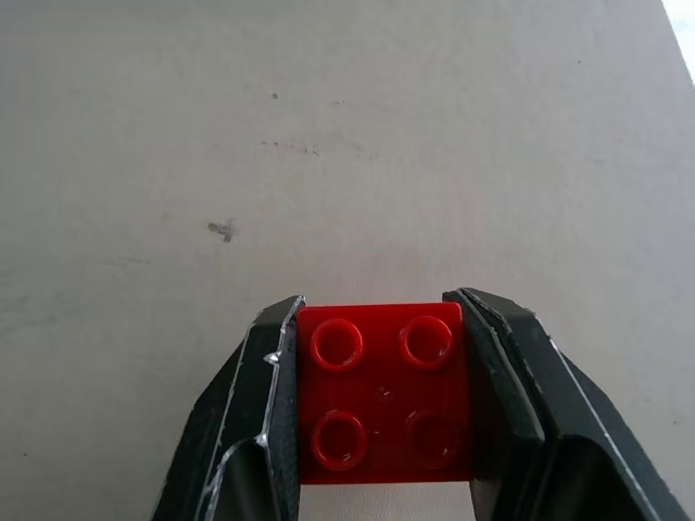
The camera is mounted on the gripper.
### The spot at (527, 237) is how far from the camera? Reply in plain English.
14 centimeters from the camera.

### Which object, the spot at (308, 358) or the spot at (68, 366), has more distance to the camera? Reply in plain English.
The spot at (68, 366) is the farther one.

### Seen from the camera, which is farther off, the spot at (602, 127) or the spot at (619, 264)? Reply in plain English.
The spot at (602, 127), it's more distant.

### The spot at (411, 116) and the spot at (68, 366): distance? Reply in plain English.
About 13 centimeters.

### How far is the spot at (377, 104) from me, looking through this camera? Reply in plain English.
Estimated at 15 centimeters.

